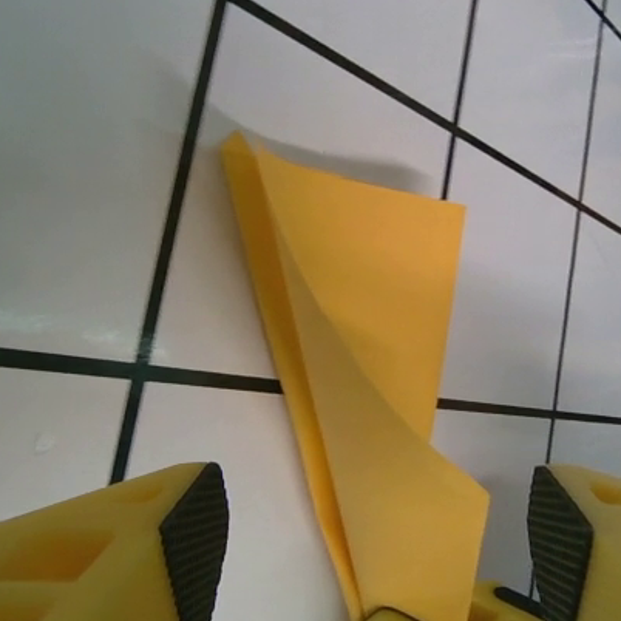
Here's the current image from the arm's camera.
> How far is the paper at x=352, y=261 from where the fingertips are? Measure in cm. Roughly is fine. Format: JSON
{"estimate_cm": 10}
